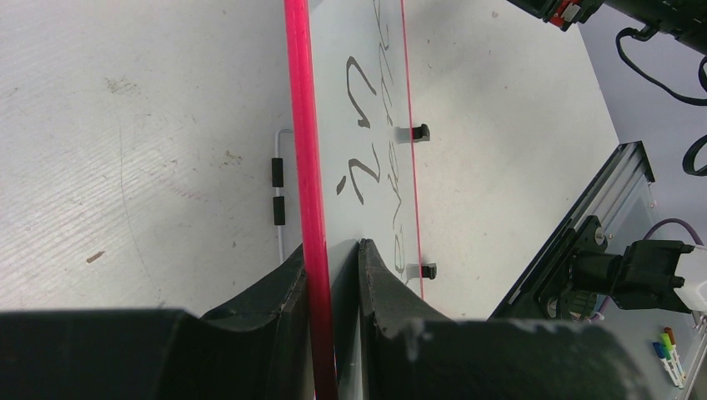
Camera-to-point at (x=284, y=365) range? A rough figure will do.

about 67 millimeters

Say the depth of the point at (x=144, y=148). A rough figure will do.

about 279 millimeters

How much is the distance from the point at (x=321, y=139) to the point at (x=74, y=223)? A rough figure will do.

about 243 millimeters

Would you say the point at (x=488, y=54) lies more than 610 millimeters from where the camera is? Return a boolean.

false

